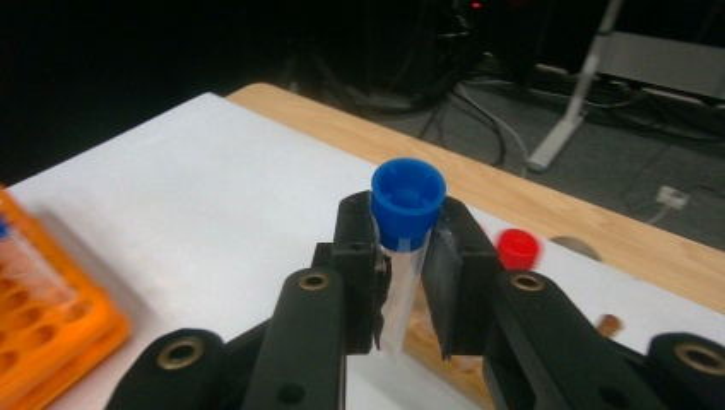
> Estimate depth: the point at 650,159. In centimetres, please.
139.6
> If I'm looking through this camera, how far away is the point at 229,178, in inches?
16.9
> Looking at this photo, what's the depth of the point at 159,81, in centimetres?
113.6
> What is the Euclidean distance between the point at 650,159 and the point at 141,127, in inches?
65.2
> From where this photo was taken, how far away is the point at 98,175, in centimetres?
44.5
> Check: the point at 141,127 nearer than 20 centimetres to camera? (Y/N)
N
